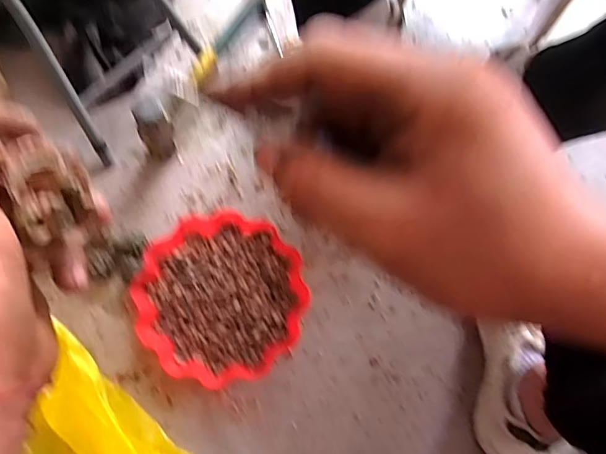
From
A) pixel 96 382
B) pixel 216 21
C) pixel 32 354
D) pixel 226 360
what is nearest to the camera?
pixel 32 354

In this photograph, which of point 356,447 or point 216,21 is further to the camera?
point 216,21

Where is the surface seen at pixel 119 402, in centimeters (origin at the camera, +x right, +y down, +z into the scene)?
(-24.7, 23.5, 64.1)

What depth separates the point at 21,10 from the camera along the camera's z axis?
1.924ft

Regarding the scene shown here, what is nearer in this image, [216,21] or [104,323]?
[104,323]

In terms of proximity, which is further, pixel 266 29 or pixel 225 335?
pixel 266 29

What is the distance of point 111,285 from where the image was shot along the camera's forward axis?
69.5 cm

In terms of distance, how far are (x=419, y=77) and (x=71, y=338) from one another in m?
0.569

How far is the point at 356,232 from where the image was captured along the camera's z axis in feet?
0.515

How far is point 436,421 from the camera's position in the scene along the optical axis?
0.695 metres

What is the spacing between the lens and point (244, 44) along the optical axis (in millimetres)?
853

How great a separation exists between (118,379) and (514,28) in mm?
872

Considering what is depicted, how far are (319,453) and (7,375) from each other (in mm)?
576

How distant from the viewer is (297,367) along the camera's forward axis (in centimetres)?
68.8

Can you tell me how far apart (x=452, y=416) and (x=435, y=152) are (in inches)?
25.28

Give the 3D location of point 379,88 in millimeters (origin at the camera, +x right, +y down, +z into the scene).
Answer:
(22, -41, 146)

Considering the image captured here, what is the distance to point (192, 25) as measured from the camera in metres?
0.832

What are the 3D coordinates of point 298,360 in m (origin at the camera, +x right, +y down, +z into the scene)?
(-0.007, 0.190, 0.691)

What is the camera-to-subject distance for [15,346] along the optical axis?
0.164 meters

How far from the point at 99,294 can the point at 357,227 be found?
62.6 cm

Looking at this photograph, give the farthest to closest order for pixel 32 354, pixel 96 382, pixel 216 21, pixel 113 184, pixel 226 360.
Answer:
pixel 216 21 → pixel 113 184 → pixel 226 360 → pixel 96 382 → pixel 32 354

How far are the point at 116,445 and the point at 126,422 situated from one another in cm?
5.1

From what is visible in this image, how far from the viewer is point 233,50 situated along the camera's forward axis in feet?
2.800
